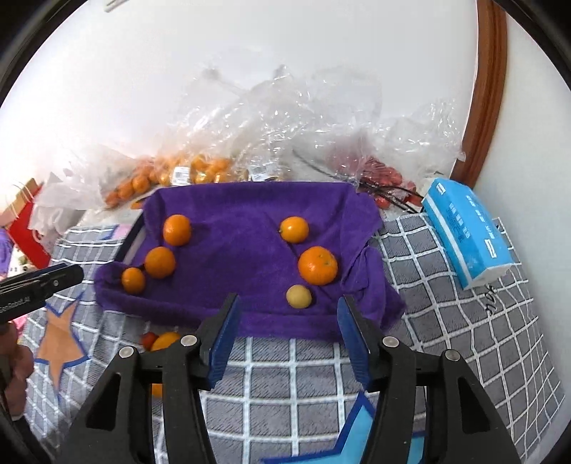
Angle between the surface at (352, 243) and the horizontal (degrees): 46
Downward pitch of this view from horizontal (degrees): 47
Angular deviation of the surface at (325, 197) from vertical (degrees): 53
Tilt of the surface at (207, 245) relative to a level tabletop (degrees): 2
